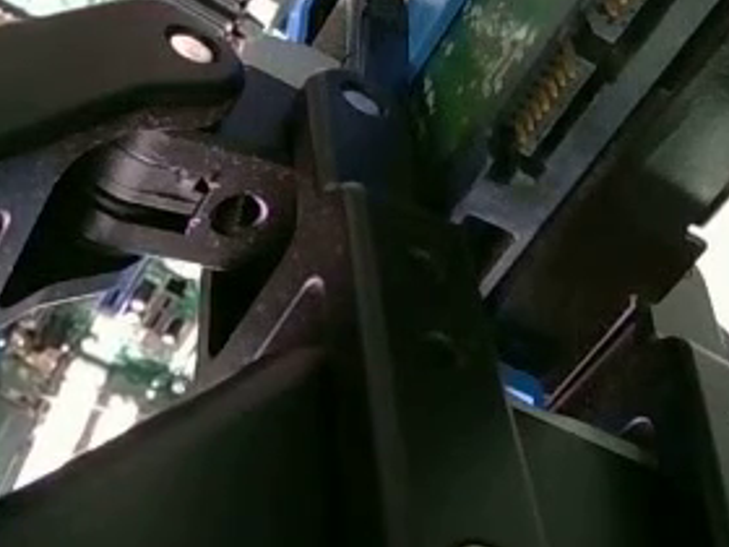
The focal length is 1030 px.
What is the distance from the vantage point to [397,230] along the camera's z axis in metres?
0.095

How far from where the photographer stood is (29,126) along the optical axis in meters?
0.088

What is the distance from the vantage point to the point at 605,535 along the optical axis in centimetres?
8.7

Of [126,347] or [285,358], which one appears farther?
[126,347]

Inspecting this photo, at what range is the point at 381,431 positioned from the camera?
0.074 metres

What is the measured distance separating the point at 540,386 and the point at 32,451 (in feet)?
1.188

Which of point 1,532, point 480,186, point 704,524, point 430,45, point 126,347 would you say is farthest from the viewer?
point 126,347

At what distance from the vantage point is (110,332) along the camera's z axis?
1.572 feet

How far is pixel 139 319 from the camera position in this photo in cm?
47.0

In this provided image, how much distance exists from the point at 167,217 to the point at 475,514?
5.3 cm

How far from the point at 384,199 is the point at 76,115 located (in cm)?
2.9

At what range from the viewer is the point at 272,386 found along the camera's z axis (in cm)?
8.3

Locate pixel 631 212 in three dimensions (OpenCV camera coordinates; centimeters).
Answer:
(2.9, -0.7, 11.2)

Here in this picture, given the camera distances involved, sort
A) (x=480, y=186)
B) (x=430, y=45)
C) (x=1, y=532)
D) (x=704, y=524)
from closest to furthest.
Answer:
(x=1, y=532) < (x=704, y=524) < (x=480, y=186) < (x=430, y=45)

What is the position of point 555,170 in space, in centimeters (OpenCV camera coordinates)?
(2.1, -1.1, 11.1)

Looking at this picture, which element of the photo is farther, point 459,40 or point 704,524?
point 459,40

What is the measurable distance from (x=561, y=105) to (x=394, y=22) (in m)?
0.049

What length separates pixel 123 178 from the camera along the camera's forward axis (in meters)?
0.106

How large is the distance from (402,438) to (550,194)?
1.83 inches

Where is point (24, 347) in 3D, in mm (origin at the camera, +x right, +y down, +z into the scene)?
(-151, 32, 468)

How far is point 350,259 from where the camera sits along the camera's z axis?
9.0 centimetres

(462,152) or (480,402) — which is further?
(462,152)

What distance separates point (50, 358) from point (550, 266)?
0.393 meters
